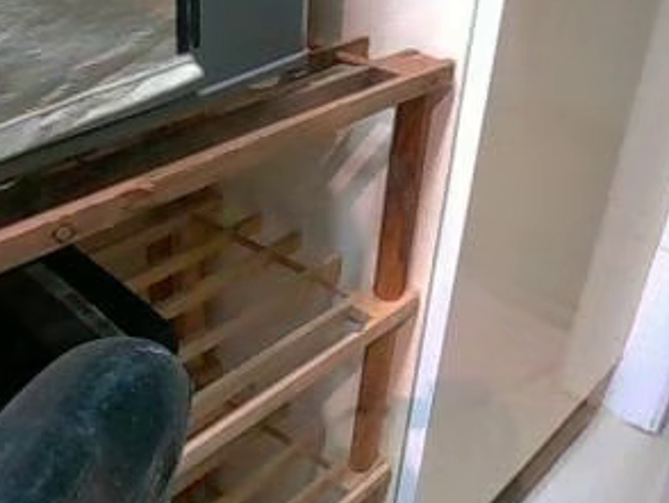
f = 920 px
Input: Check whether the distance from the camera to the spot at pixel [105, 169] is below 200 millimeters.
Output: No
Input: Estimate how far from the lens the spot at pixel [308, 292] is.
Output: 719 millimeters
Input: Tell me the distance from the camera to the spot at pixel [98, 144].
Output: 412 millimeters
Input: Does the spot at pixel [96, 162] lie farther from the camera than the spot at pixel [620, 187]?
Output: No
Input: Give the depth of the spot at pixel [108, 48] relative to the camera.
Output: 390 millimeters
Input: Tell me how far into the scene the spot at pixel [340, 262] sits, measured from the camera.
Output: 695 millimeters
